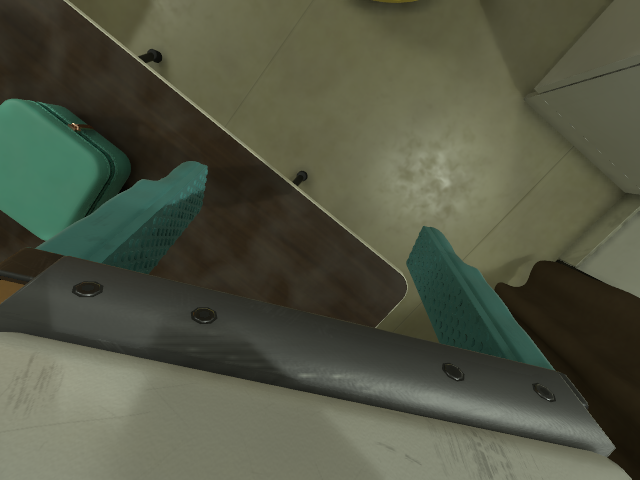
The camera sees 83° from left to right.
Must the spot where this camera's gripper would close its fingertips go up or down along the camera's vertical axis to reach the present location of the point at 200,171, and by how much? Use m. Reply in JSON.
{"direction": "up", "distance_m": 0.019}

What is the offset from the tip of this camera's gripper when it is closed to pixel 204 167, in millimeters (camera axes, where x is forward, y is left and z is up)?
(-16, 51, 22)

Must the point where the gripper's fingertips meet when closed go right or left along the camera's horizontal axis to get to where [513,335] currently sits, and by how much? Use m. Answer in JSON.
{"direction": "right", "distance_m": 0.064}

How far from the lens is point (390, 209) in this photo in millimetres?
1079

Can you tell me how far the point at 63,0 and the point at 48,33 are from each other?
0.032m

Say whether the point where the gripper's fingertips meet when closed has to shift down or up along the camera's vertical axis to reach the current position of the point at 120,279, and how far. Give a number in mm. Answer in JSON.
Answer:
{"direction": "down", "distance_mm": 19}

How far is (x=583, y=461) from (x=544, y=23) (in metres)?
1.192

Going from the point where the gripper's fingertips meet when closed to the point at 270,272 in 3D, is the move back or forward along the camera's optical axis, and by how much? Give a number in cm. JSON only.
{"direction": "forward", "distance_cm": 17.7}

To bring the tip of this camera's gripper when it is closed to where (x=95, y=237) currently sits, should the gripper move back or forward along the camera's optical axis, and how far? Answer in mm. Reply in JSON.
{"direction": "back", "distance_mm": 90}

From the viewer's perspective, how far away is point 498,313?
124 millimetres

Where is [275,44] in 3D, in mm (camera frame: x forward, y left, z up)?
(992, 122, 536)

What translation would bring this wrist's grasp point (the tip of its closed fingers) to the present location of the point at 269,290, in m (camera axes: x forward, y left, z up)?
(0.182, 0.048, -0.063)

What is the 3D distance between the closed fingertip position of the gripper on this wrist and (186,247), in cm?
22.0

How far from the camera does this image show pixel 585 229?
41.59 inches

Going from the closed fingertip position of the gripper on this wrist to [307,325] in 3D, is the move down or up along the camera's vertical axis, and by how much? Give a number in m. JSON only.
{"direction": "down", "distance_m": 0.029}

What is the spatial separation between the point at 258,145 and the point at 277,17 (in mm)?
341

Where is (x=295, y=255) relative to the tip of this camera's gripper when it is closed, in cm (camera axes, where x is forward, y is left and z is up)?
(17.1, 2.1, -2.7)

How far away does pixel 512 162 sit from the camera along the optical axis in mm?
1025

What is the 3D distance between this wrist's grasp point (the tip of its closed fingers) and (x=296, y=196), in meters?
0.161

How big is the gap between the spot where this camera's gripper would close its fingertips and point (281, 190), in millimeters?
164
